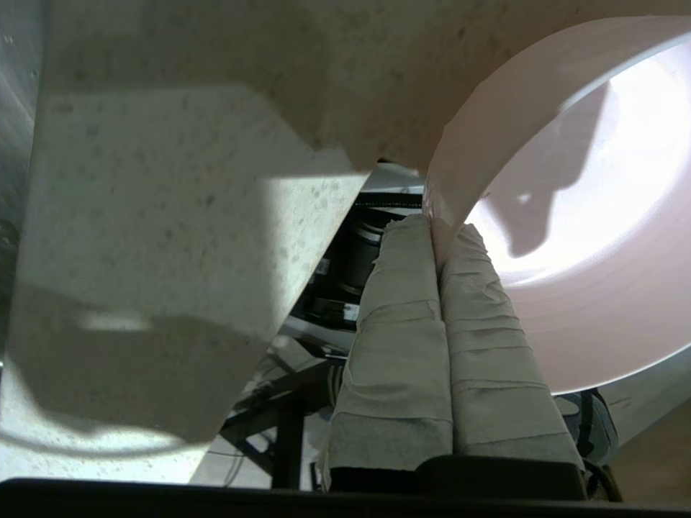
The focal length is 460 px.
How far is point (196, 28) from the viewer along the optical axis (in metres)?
0.141

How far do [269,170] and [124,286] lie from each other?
0.262 ft

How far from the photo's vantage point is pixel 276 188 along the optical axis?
0.169 metres

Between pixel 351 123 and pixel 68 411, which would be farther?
pixel 68 411

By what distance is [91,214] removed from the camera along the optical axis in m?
0.174

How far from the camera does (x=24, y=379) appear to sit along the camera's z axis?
22.3 cm

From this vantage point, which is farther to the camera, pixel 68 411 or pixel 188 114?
pixel 68 411

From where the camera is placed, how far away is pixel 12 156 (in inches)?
14.90

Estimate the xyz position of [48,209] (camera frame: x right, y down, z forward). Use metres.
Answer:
(-0.105, -0.018, 0.173)

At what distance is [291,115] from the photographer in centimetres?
15.5

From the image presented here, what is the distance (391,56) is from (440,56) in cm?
1.6

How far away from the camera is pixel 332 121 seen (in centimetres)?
15.7

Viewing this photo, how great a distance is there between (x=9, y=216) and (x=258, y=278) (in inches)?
13.09

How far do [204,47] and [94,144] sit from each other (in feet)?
0.166

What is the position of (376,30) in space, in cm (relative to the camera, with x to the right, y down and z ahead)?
(1.0, -7.0, 14.2)

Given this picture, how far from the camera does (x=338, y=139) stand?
0.160m
